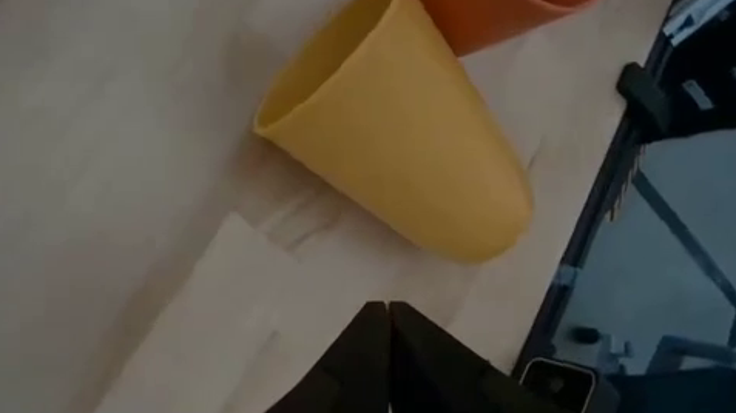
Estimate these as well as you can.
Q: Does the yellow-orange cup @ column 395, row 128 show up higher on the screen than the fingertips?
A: Yes.
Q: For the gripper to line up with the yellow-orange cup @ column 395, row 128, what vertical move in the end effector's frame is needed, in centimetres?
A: It's 3.1cm up.
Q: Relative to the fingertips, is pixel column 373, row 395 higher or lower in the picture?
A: Pixel column 373, row 395 is lower in the picture.
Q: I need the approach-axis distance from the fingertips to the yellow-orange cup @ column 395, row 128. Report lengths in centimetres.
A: 9.0cm ahead.
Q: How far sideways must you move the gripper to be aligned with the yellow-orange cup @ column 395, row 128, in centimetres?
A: About 0.8cm to the right, I think.
